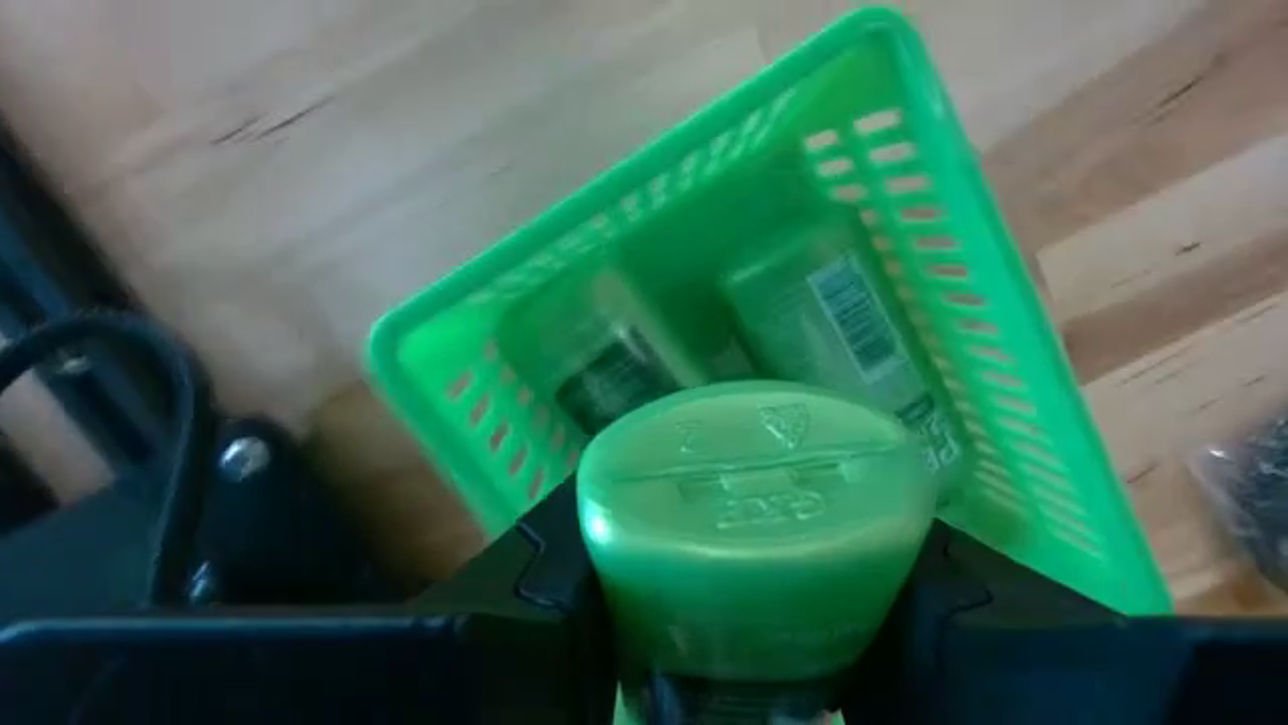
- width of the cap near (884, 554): 3.4 cm
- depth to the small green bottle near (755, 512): 6.4 cm
